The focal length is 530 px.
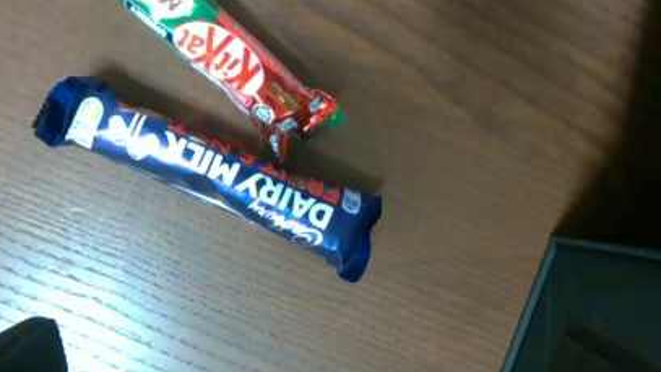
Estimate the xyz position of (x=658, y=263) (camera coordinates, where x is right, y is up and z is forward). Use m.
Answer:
(0.114, -0.027, 0.191)

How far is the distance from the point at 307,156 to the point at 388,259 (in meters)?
0.06

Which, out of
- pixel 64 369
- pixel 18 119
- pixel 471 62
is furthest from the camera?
pixel 471 62

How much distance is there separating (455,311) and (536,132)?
91 millimetres

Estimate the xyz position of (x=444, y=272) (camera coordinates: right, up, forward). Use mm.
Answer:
(51, -39, 246)

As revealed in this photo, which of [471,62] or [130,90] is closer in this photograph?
[130,90]

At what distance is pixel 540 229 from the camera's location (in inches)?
9.93

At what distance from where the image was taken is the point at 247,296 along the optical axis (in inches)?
9.15

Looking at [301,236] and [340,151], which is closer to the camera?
[301,236]

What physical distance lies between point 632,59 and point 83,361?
0.29 metres

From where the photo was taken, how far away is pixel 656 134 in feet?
0.85

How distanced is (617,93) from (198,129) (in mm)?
198

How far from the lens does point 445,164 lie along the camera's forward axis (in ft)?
0.80

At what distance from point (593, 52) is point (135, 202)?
0.22m

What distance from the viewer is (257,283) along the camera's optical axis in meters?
0.23

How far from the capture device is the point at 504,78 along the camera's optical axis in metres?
0.25

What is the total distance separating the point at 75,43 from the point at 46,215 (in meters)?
0.07

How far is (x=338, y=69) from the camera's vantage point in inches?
9.31

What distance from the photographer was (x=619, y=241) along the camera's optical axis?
258 mm

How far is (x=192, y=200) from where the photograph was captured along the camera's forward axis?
228 millimetres

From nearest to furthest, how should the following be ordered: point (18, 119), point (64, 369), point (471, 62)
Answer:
1. point (64, 369)
2. point (18, 119)
3. point (471, 62)

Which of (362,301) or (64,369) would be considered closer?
(64,369)

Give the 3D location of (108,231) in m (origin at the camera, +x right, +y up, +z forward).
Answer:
(-0.096, -0.019, 0.222)
